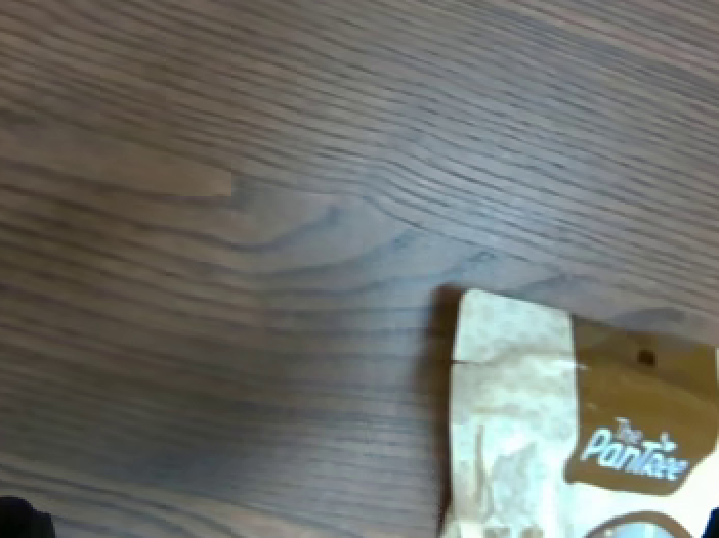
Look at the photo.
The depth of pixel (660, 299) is 27.1 cm.
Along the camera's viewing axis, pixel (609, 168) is 26.5 cm out.
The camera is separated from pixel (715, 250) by 27.2 cm.
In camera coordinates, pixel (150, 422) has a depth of 24.9 cm.
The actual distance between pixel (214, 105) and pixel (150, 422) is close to 12.1 cm.
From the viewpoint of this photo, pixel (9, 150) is 23.9 cm away.
